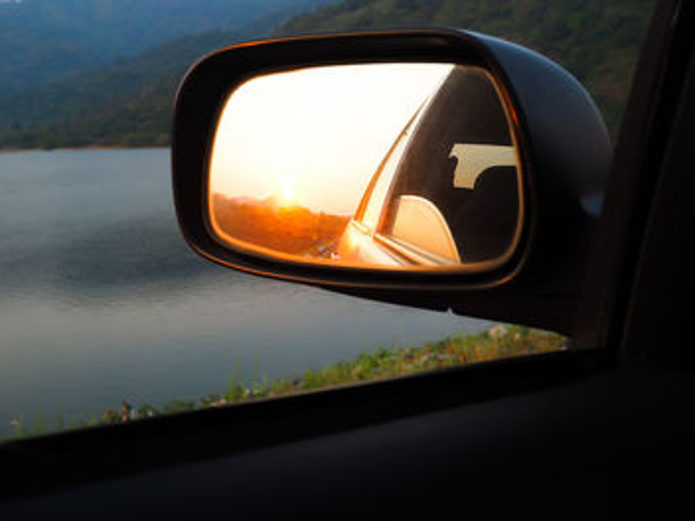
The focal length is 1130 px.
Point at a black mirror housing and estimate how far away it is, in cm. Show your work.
Location: (543, 172)
Edge pixels: (176, 117), (595, 208)
Size in pixels = sqrt((595 - 176)**2 + (208 - 117)**2) = 429 px
Real size ~ 20.0 cm
Depth = focal length * real size / size in pixels = 1130 * 20.0 / 429 = 52.7 cm
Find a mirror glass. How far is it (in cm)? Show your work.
Location: (370, 166)
Edge pixels: (212, 162), (520, 174)
Size in pixels = sqrt((520 - 212)**2 + (174 - 162)**2) = 308 px
Real size ~ 18.3 cm
Depth = focal length * real size / size in pixels = 1130 * 18.3 / 308 = 67.1 cm
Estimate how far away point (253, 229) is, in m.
0.663
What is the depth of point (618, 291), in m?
0.471
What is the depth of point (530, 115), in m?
0.511
